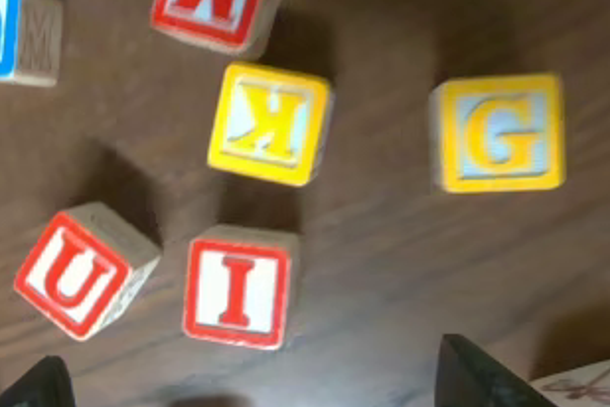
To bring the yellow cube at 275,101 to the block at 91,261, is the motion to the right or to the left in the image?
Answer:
left
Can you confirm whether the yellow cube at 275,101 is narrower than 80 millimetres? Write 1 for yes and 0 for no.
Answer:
1
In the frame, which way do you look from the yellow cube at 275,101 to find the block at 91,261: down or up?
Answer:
down
